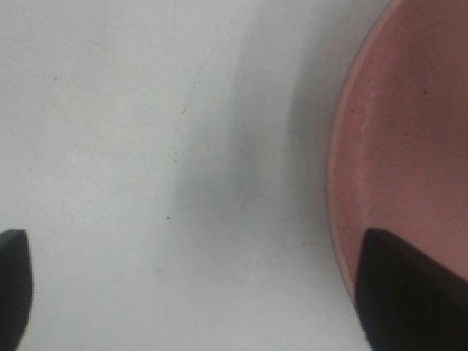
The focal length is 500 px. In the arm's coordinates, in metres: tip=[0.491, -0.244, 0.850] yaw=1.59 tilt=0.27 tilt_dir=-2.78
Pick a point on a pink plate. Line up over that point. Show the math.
Pink plate: pixel (431, 116)
Where the gripper would land: (207, 185)
Gap right in the image: about 0.091 m
Gap up in the image: about 0.032 m
Image right, in the arm's axes = (cos(yaw), sin(yaw)) = (cos(1.59), sin(1.59)) = (-0.019, 1.000)
Image up, in the arm's axes = (-sin(yaw), cos(yaw)) = (-1.000, -0.019)
Move = gap right * image right + gap up * image up = 0.091 * (-0.019, 1.000) + 0.032 * (-1.000, -0.019) = (-0.034, 0.090) m
Goal = tip + move = (0.491, -0.244) + (-0.034, 0.090) = (0.457, -0.154) m
Distance to move = sqrt((-0.034)^2 + 0.090^2) = 0.096 m
Lined up before the move (within 0.02 m)? 0.096 >= 0.02, so no
